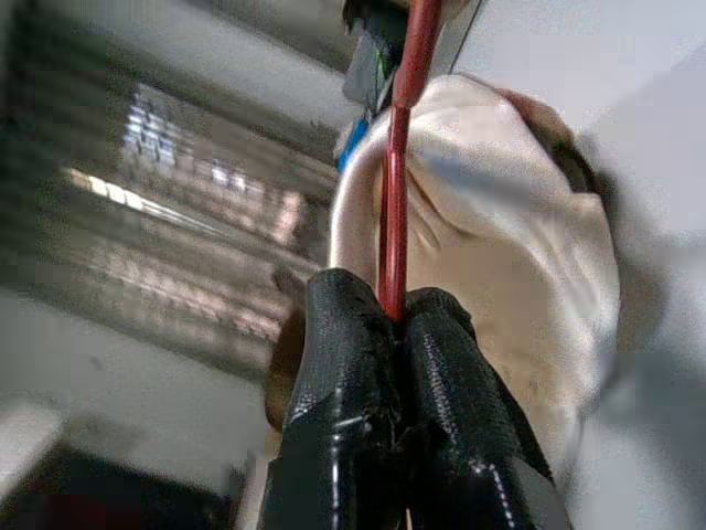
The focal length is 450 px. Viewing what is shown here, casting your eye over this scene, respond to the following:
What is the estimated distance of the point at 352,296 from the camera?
0.260ft

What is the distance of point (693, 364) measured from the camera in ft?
0.51

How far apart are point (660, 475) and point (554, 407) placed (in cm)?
4.9

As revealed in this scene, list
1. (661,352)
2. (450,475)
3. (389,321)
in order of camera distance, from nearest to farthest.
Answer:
(450,475)
(389,321)
(661,352)

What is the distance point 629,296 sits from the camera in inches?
7.50

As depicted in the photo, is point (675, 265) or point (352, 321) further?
point (675, 265)

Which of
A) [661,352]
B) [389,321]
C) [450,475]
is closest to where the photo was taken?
[450,475]

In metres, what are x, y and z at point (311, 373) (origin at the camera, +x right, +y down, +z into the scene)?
(-0.006, 0.016, 0.064)

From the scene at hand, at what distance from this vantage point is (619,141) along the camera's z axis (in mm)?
234

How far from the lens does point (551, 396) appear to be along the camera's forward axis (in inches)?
7.86

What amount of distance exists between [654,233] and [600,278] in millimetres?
32

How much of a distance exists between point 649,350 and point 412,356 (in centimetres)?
14.9

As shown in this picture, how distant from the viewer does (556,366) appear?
0.20 m

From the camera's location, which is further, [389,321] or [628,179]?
[628,179]

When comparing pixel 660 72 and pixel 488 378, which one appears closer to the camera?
pixel 488 378

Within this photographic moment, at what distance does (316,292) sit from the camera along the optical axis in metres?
0.08

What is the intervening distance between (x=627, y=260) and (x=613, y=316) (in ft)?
0.10

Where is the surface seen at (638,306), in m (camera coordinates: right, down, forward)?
(0.119, 0.018, 0.184)

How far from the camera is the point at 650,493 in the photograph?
15.4 cm

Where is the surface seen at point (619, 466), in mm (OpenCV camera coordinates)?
(102, 78, 168)

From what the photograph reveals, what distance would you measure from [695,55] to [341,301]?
23.3 centimetres

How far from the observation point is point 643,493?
0.16 m

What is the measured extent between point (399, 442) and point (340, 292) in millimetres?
29
